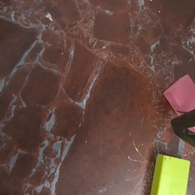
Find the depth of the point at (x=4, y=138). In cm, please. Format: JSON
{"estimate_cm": 16.0}
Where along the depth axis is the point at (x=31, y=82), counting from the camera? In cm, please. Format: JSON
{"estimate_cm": 16.8}
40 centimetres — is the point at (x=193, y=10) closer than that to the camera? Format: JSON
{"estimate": true}
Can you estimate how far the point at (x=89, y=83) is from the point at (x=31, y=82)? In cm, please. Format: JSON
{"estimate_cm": 4.5}
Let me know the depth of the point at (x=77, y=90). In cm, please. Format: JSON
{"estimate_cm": 17.2}
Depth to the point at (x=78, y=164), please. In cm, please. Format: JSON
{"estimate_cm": 16.3}
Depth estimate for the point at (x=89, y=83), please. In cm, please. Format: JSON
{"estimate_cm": 17.4}
